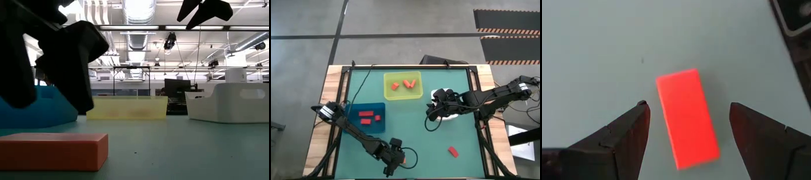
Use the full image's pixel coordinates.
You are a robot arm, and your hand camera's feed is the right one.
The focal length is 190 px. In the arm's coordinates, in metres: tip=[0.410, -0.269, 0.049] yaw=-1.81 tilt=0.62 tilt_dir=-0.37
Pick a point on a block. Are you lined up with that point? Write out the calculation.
Block: pixel (688, 116)
Spot straight below the gripper: (686, 112)
Gap right in the picture ~ 0.001 m
Gap up in the picture ~ -0.003 m
Picture right, in the arm's axes = (cos(yaw), sin(yaw)) = (cos(-1.81), sin(-1.81)) = (-0.237, -0.972)
Picture up, in the arm's axes = (-sin(yaw), cos(yaw)) = (0.972, -0.237)
Move = gap right * picture right + gap up * picture up = 0.001 * (-0.237, -0.972) + (-0.003) * (0.972, -0.237) = (-0.003, 0.000) m
New position = tip + move = (0.410, -0.269) + (-0.003, 0.000) = (0.407, -0.269) m
Length of the move = sqrt((-0.003)**2 + 0.000**2) = 0.003 m
Lined up (within 0.02 m)? 0.003 < 0.02, so yes
